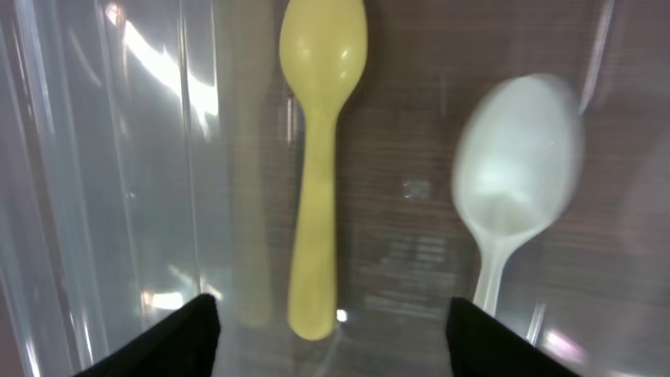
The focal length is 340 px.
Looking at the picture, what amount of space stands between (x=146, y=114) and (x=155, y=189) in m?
0.037

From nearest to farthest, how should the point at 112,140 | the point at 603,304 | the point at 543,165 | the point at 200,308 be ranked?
the point at 200,308
the point at 543,165
the point at 603,304
the point at 112,140

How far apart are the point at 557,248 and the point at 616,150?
4.2cm

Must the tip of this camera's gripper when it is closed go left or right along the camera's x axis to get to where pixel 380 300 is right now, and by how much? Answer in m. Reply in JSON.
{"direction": "right", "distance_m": 0.023}

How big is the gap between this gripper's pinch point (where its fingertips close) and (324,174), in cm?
5.7

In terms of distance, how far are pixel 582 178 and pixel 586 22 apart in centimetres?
5.5

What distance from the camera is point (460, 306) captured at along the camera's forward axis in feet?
0.281

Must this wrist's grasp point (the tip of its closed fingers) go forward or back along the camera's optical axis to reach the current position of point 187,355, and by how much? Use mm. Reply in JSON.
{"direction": "back", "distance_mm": 18}

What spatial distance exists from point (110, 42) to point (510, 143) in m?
0.181

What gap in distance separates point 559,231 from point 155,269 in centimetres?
19.5

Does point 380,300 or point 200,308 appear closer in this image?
point 200,308

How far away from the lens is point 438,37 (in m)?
0.127

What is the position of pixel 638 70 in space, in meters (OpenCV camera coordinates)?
(0.106, -0.040, 0.116)

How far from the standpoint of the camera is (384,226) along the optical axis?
149 millimetres

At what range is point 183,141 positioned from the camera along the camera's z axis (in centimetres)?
16.2

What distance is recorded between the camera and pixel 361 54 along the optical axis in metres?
0.120

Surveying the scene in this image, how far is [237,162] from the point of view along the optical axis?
0.519 ft

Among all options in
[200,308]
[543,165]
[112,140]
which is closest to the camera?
[200,308]

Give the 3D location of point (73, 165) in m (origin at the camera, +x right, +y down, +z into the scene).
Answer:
(-0.140, -0.012, 0.182)

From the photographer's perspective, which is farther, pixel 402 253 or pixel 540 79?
pixel 402 253

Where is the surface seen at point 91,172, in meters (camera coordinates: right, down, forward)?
(-0.128, -0.008, 0.180)

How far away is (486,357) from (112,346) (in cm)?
22.4

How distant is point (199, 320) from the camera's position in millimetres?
82

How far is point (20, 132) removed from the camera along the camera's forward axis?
0.185 meters

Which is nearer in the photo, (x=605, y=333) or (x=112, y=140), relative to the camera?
(x=605, y=333)

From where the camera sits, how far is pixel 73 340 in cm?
21.3

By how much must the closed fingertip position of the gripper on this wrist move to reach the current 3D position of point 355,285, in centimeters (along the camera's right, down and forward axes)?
(1.1, 1.1, 6.3)
